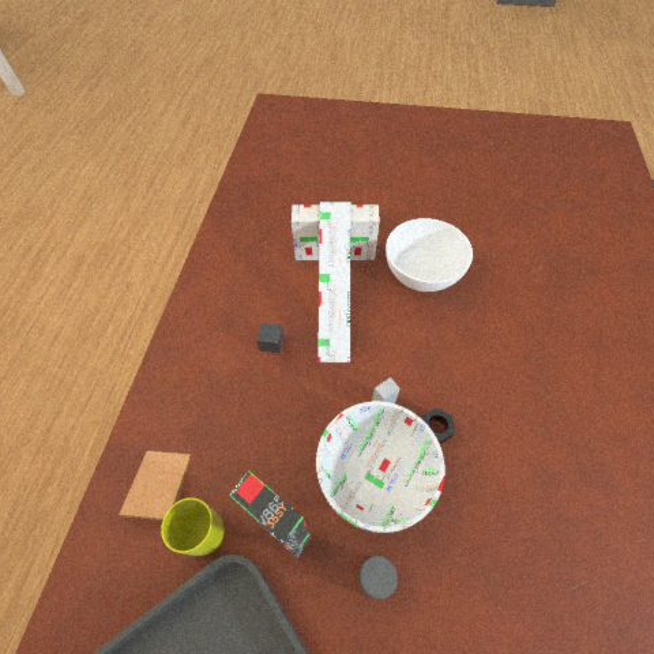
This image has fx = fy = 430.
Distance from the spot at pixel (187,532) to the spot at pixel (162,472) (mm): 78 millimetres
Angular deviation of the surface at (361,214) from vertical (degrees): 88°
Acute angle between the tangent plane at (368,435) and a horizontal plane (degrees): 44°
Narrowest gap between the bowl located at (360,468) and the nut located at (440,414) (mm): 19 millimetres
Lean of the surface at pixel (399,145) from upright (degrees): 90°
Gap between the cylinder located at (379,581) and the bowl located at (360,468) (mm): 23 millimetres
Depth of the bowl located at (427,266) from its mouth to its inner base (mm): 47 millimetres
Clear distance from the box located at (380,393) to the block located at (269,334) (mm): 151 millimetres
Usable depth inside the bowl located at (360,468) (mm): 60 millimetres
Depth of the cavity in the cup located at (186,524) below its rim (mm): 65 millimetres
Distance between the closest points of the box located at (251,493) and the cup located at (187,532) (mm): 37 millimetres
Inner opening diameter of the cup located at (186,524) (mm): 49 millimetres
